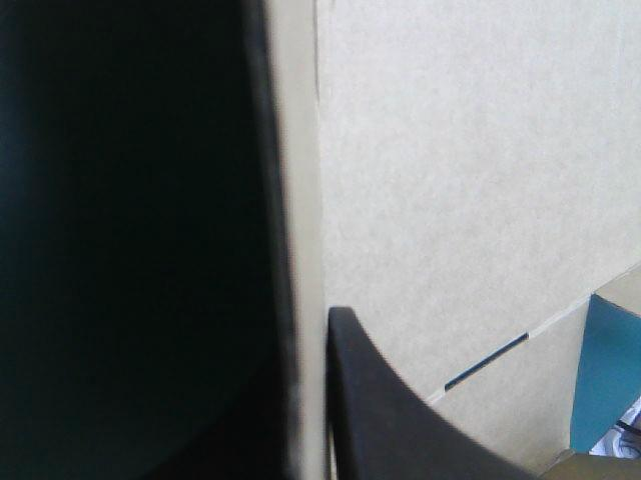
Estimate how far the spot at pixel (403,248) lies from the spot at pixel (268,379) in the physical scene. 10.7 cm
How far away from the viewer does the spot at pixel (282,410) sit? 7.5 cm
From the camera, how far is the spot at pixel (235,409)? 7.6 cm
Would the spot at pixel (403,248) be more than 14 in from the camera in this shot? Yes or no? No
